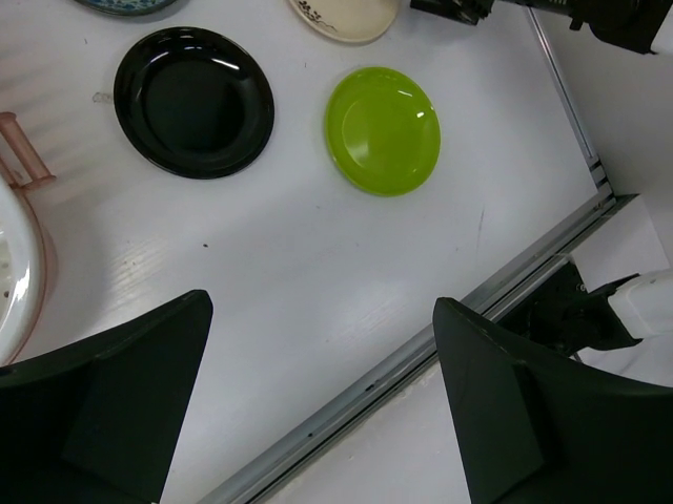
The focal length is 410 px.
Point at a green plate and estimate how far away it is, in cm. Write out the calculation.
Position in the image: (382, 125)
Edges: (383, 68), (383, 195)
Apparent size = 195 - 68 = 127 px
True size ≈ 15.0 cm
Distance from the camera = focal length · true size / apparent size = 410 · 15.0 / 127 = 48.4 cm
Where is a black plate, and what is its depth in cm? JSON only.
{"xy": [192, 95], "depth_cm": 40.9}
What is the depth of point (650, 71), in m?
0.558
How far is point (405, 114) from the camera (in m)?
0.501
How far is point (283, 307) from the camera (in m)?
0.449
